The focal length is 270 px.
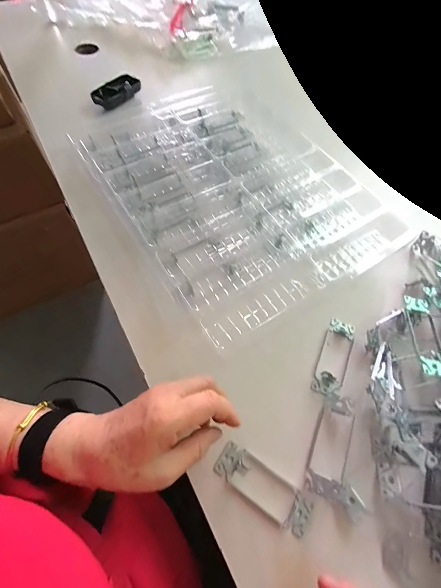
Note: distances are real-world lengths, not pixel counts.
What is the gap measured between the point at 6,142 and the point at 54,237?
0.382 metres

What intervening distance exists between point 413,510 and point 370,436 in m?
0.071

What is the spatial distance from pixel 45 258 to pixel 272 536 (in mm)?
1143

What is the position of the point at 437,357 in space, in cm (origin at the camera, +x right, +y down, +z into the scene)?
(26.7, 7.8, 33.0)

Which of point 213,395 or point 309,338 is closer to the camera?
point 213,395

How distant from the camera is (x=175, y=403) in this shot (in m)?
0.234

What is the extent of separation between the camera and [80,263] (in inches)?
45.55

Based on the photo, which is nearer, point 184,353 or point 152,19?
point 184,353

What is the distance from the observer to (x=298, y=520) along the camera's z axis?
0.895ft

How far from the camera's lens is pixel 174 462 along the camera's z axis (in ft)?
0.757

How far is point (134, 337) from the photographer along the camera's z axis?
36.9 centimetres

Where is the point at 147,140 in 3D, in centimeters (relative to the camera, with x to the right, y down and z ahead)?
(-12.5, -26.3, 45.9)

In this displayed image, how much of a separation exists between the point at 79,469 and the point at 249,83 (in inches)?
33.65

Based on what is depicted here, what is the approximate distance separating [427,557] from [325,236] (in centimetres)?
37.4

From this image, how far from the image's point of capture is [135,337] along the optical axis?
1.214 ft

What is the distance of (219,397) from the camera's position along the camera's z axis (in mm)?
254

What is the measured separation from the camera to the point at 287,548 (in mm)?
262

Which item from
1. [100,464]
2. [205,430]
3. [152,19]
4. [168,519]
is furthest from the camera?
[152,19]

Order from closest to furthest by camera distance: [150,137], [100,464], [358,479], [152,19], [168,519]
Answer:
[100,464], [358,479], [168,519], [150,137], [152,19]

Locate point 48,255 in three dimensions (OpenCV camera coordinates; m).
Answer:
(-0.671, -0.152, 1.048)

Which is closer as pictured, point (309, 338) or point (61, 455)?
point (61, 455)

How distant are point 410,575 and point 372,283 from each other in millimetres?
325

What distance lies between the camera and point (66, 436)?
0.768 feet
